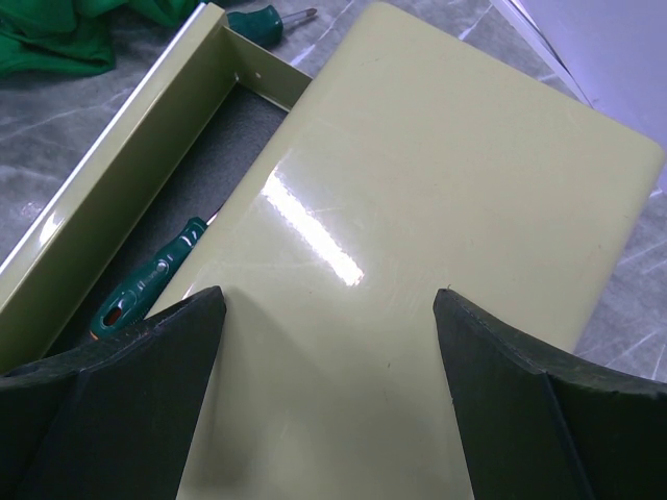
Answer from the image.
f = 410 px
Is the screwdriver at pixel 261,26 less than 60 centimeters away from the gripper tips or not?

yes

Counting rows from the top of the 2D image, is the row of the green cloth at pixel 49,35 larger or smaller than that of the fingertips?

smaller

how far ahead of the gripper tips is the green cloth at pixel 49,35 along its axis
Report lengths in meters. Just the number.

0.252

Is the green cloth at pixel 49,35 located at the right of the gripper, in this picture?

no

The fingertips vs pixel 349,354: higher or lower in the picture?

higher

